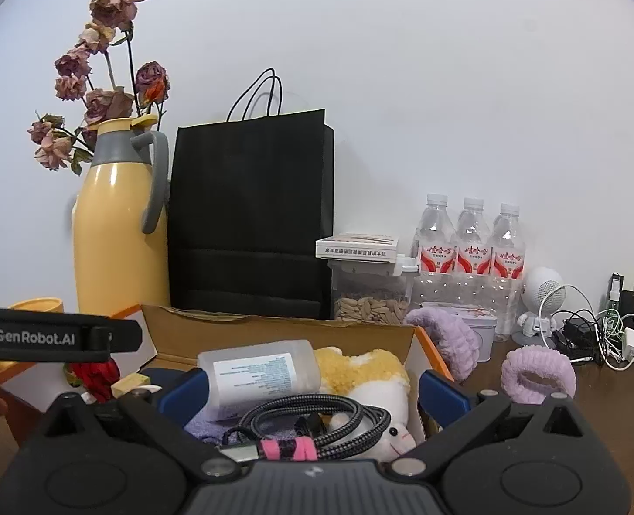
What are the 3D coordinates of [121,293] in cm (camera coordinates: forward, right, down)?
(34.2, -23.8, 3.8)

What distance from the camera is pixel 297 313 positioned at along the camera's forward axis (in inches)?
17.48

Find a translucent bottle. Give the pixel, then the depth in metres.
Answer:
(262, 373), 0.204 metres

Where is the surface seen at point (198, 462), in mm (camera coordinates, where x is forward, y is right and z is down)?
(51, -24, 40)

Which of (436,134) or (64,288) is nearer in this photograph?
(436,134)

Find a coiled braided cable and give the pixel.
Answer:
(315, 421)

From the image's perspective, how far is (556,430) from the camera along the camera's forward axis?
64 mm

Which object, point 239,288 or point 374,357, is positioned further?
point 239,288

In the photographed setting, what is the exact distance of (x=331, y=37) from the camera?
0.50m

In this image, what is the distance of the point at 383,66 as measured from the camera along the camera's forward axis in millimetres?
496

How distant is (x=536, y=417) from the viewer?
2.50 inches

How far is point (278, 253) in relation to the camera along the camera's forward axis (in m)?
0.45

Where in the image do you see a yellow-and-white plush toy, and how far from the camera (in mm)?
(371, 373), 245 mm

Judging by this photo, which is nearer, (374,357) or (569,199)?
(374,357)

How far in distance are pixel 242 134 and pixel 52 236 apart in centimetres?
66.8

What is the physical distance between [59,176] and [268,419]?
880 mm

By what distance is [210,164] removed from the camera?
46.6 centimetres

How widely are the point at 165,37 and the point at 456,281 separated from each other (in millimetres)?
788

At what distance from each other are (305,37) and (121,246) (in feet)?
1.59

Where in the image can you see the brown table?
[598, 399]

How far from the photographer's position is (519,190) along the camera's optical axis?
18.73 inches
